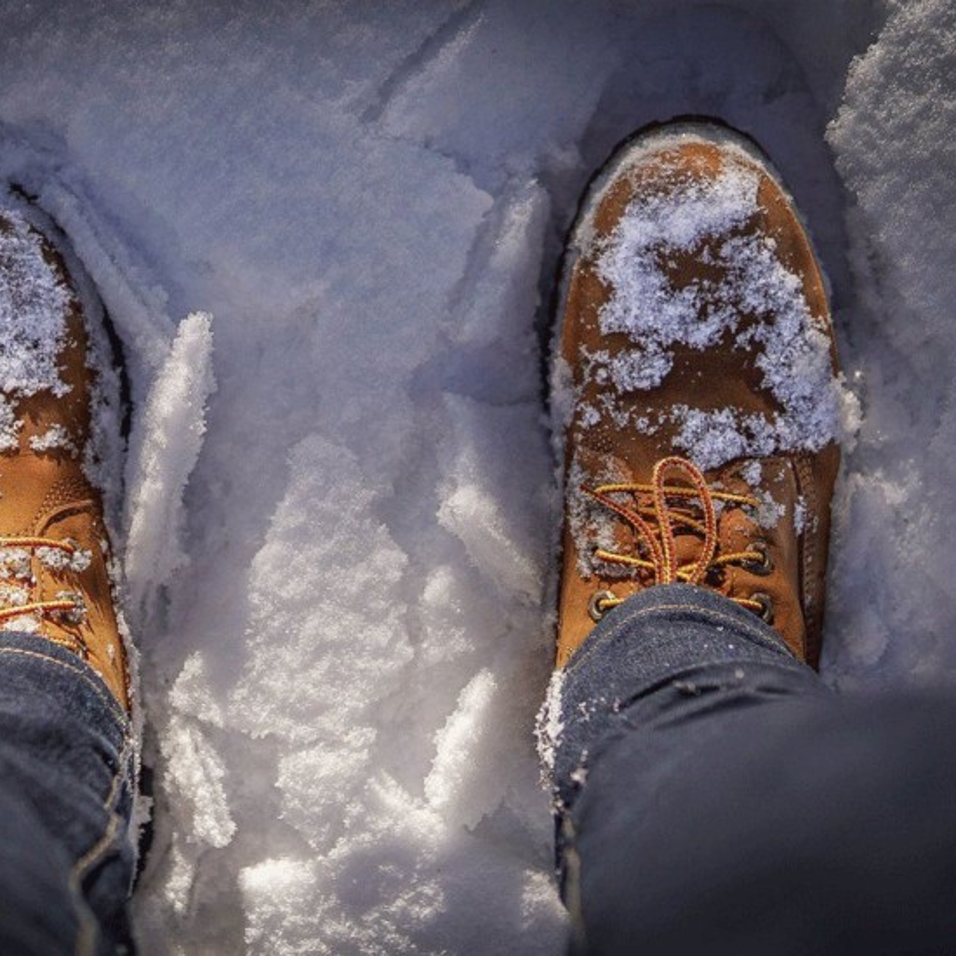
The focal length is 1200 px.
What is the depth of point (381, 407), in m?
0.49
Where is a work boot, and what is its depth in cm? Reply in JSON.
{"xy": [694, 390], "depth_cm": 48.1}
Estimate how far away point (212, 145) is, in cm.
48.5
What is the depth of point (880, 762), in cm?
29.8
